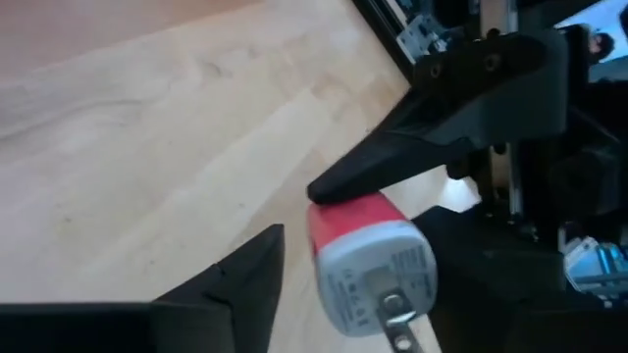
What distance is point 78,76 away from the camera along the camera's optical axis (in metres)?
0.174

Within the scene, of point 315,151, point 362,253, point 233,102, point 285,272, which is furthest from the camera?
point 315,151

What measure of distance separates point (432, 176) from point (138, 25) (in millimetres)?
363

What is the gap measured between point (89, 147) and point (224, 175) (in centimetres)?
7.7

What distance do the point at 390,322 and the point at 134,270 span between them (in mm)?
135

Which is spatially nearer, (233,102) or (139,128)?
(139,128)

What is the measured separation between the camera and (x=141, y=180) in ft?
0.579

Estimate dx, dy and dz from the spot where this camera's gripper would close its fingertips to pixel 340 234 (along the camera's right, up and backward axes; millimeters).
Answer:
(-4, 5, 25)

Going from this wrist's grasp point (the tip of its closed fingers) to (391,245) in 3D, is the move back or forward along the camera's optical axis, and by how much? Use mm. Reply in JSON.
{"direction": "back", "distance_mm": 29}

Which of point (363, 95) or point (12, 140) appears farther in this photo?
point (363, 95)

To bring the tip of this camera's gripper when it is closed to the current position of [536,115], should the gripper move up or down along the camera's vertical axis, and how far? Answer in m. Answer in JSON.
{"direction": "up", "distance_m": 0.038}

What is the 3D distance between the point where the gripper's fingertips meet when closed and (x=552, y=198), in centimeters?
8.3

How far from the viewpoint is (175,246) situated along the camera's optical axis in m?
0.176

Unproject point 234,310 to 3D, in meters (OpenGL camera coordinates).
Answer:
(-0.016, -0.025, -0.062)

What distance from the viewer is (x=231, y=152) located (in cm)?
22.6

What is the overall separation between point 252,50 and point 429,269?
0.254 meters

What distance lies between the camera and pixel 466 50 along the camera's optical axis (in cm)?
11.4

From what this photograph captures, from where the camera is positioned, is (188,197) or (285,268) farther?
(285,268)

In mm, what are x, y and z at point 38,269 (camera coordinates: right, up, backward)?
(-119, -38, -134)

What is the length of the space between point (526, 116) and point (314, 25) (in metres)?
0.322

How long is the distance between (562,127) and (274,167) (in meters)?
0.188

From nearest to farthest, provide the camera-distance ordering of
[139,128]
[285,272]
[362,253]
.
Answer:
[362,253] < [139,128] < [285,272]

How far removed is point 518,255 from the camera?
0.107 metres

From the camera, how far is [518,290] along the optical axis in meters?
0.062

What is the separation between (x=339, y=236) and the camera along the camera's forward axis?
0.276 feet

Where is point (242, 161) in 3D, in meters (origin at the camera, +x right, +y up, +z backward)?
(-0.053, 0.014, -0.229)

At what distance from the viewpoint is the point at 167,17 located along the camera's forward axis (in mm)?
230
